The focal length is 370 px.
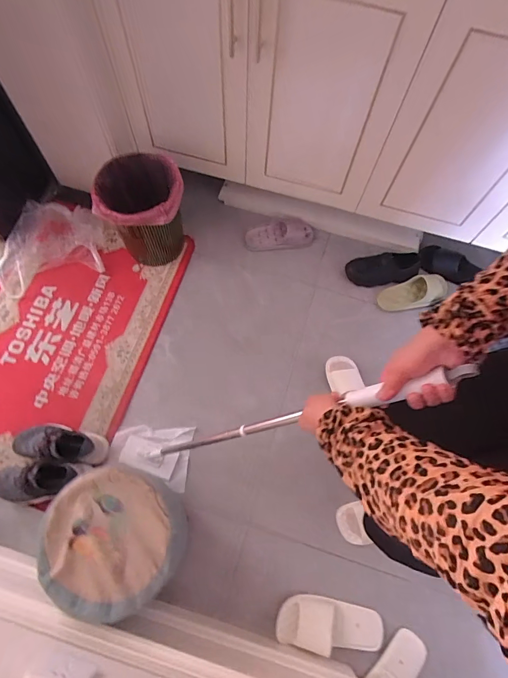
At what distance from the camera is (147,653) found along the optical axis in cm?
71.3

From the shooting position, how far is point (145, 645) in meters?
0.733

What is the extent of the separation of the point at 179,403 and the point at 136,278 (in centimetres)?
48.5

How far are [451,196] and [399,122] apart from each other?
0.987 feet

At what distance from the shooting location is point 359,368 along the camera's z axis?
1.195 m

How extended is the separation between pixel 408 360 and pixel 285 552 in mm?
828

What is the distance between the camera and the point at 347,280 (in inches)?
55.09

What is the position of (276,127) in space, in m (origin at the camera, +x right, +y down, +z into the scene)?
(0.065, -0.606, 1.062)

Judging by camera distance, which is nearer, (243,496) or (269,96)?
(269,96)

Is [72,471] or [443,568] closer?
[443,568]

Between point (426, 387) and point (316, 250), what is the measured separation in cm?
109.5

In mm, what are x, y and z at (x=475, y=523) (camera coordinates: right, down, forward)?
(140, 117, 235)

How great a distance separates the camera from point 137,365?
1.168 m

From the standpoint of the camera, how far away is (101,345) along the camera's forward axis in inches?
48.21

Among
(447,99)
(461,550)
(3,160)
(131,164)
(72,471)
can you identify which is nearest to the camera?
(461,550)

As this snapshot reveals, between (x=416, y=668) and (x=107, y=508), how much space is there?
86.7cm

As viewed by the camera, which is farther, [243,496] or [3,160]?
[3,160]

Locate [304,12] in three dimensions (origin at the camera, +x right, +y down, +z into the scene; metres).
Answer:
(0.104, -0.671, 0.761)

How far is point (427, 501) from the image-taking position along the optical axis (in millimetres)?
280

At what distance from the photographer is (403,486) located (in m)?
0.310

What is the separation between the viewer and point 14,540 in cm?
99.0

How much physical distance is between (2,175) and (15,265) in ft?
1.273

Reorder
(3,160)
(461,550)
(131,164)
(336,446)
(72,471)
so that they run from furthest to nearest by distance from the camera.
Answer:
(3,160) → (131,164) → (72,471) → (336,446) → (461,550)
